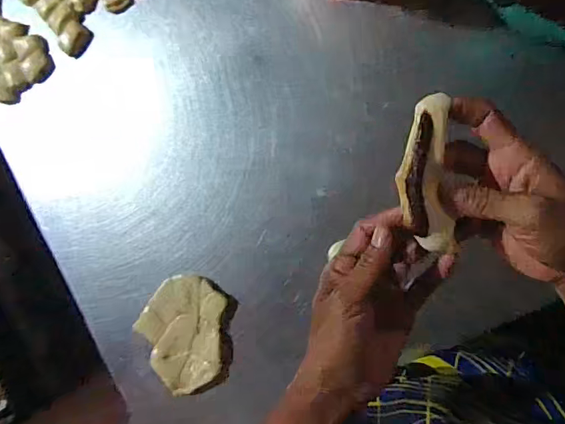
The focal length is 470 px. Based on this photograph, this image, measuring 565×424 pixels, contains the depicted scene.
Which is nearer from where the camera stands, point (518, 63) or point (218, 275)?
point (518, 63)

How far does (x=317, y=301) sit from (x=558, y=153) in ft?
1.217

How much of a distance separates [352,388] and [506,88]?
1.314 feet

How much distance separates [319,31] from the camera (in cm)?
57.4

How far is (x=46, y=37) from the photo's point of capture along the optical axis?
2.140 feet

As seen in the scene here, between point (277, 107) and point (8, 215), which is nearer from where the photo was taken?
point (277, 107)

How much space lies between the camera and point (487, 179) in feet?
1.095

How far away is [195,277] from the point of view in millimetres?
608

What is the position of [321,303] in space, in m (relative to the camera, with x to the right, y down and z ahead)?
(0.029, 0.067, 0.346)

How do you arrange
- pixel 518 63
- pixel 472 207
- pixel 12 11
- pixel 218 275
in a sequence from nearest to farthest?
pixel 472 207, pixel 518 63, pixel 218 275, pixel 12 11

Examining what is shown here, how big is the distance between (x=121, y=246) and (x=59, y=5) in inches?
13.26

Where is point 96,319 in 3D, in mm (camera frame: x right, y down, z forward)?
(-251, 145, 647)

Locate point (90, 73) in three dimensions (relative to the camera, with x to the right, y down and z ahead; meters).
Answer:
(-0.260, -0.189, 0.651)

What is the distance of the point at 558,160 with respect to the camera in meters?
0.530

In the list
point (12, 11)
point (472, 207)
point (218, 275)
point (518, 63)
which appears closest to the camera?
point (472, 207)

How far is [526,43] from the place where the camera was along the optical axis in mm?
508

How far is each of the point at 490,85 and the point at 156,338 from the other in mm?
523

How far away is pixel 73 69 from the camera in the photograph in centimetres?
65.3

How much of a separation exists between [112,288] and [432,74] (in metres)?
0.500

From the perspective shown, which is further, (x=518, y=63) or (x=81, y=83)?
(x=81, y=83)

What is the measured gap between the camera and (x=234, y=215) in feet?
1.987

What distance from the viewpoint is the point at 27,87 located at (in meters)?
0.670

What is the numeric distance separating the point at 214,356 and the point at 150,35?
1.404 ft
